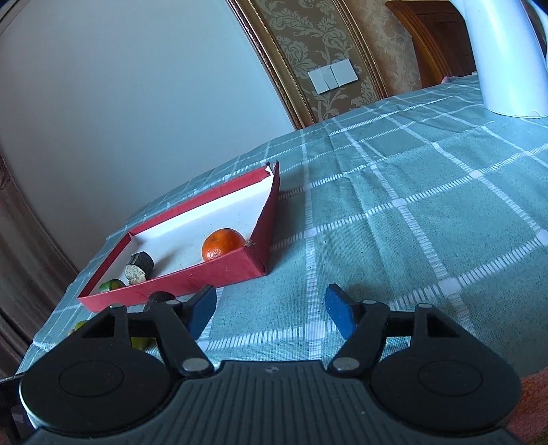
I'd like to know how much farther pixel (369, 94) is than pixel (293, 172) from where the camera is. 0.428 m
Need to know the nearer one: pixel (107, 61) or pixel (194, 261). pixel (194, 261)
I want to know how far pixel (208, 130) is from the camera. 0.882 m
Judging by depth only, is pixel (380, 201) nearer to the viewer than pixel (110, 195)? yes
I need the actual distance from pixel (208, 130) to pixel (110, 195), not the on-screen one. 0.503 m
